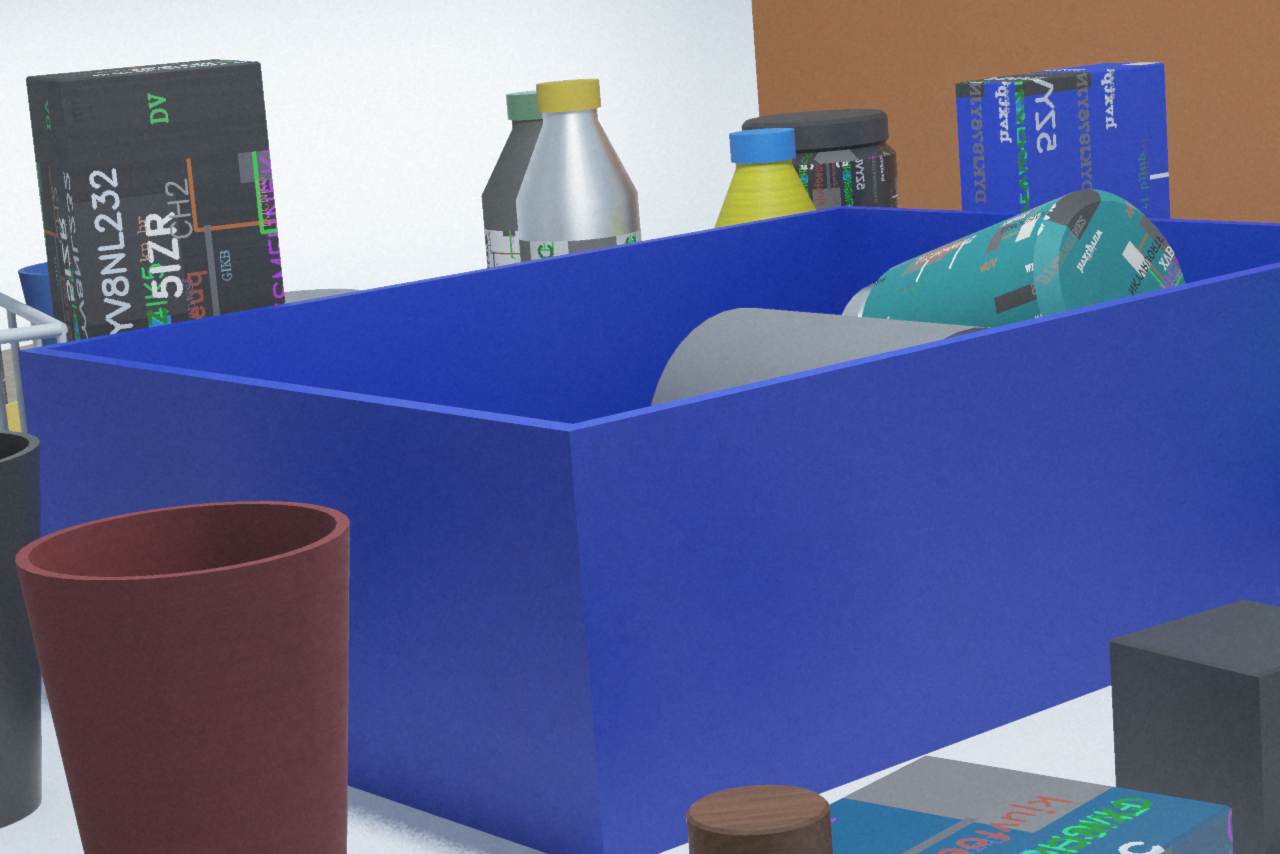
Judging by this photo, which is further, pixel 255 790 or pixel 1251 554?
pixel 1251 554

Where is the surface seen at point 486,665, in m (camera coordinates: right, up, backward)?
(-0.042, -0.066, -0.725)

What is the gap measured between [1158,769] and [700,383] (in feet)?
0.885

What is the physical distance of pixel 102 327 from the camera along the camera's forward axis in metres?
0.956

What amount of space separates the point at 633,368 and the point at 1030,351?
1.014 ft

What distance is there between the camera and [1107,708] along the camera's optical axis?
0.809m

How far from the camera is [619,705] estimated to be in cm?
69.8

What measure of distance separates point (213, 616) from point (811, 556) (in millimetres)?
210

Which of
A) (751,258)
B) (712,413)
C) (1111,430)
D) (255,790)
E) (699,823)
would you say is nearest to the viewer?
(699,823)

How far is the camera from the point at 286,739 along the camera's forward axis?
603 mm

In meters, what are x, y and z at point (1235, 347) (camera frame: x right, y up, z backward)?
(0.194, 0.026, -0.858)

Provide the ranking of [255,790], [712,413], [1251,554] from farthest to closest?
[1251,554] > [712,413] > [255,790]

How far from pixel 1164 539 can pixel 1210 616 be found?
0.439 feet

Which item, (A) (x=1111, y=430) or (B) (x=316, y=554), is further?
(A) (x=1111, y=430)

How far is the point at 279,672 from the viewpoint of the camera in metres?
0.598

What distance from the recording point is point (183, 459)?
831 mm

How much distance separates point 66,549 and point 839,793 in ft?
0.780

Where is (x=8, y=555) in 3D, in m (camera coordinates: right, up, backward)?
(-0.183, -0.037, -0.763)

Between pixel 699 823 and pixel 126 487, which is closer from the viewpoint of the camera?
pixel 699 823

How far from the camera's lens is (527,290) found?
1.038m

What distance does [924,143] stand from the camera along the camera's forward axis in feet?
6.353

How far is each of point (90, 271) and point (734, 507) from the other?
1.090 feet

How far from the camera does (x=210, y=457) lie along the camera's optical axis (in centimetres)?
81.8
